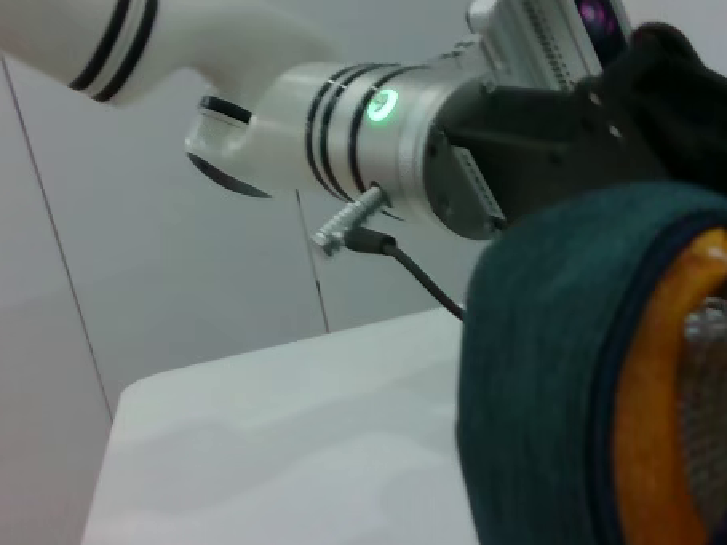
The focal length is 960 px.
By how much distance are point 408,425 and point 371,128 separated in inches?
9.30

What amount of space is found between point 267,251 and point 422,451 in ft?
3.104

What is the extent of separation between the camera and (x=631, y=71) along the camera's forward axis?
28.2 centimetres

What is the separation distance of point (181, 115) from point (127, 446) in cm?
88.1

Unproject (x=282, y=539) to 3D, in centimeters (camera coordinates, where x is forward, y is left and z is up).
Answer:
(47.9, 4.0, -13.2)

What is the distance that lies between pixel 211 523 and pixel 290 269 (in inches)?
38.62

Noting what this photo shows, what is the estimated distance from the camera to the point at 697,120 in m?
0.273

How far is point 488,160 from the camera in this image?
0.344 m

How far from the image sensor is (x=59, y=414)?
4.980 ft

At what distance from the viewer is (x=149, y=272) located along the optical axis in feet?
4.799

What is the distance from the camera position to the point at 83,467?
1546mm

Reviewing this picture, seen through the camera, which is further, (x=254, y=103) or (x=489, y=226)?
(x=254, y=103)

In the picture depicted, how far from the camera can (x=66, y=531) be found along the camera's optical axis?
62.04 inches

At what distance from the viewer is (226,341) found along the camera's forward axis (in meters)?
1.499

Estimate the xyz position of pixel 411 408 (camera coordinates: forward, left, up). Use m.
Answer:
(0.597, -0.030, -0.084)

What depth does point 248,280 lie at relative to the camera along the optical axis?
1474 mm

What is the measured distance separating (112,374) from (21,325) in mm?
155

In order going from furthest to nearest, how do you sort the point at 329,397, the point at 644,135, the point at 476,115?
the point at 329,397
the point at 476,115
the point at 644,135

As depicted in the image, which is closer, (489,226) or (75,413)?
(489,226)

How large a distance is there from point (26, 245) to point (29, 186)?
0.295ft

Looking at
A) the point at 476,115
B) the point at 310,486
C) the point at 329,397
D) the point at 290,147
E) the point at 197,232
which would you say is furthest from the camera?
the point at 197,232

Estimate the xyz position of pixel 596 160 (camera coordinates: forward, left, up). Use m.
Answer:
(0.295, -0.071, 0.034)

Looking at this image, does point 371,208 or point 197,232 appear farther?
point 197,232
